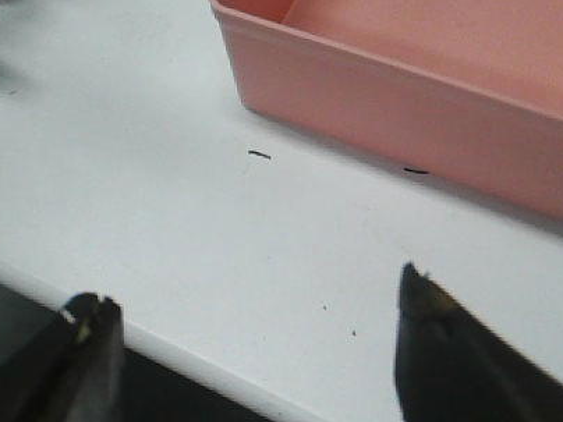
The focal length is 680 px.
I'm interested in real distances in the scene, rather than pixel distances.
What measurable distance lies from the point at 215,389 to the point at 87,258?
107mm

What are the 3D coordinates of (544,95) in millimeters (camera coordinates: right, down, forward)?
(169, -75, 451)

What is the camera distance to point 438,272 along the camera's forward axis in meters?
0.400

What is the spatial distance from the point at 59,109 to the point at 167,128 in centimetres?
7.7

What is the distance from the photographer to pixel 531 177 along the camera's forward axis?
1.254ft

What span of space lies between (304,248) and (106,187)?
13.0 centimetres

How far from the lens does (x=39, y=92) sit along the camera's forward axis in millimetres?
460

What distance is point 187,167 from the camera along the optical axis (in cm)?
43.3

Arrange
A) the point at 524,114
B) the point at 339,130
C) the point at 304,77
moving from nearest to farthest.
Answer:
the point at 524,114 < the point at 304,77 < the point at 339,130

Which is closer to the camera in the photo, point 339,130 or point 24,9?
point 339,130

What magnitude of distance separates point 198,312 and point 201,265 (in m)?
0.028

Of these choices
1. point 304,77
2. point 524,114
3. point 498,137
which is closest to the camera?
point 524,114

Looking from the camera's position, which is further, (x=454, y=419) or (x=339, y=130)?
(x=339, y=130)

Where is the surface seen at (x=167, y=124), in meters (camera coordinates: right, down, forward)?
(-0.075, -0.057, 0.448)

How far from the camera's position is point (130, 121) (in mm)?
449

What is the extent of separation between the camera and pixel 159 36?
1.582 feet

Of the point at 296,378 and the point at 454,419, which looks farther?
the point at 296,378

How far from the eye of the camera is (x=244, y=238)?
0.410 meters

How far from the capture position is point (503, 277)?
1.307 ft

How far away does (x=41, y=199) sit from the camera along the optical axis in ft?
1.385

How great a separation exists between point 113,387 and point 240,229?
304 mm

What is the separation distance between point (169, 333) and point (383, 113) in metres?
0.171

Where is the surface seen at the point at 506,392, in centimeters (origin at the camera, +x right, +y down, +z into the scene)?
(2.5, 2.0, 8.1)
